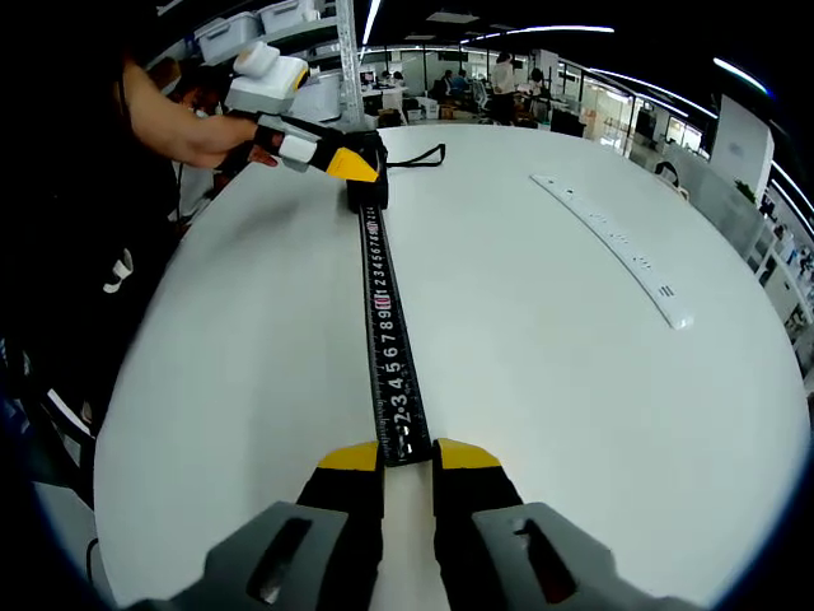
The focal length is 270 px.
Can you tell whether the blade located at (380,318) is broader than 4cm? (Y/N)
N
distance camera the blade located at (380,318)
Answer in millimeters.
167mm
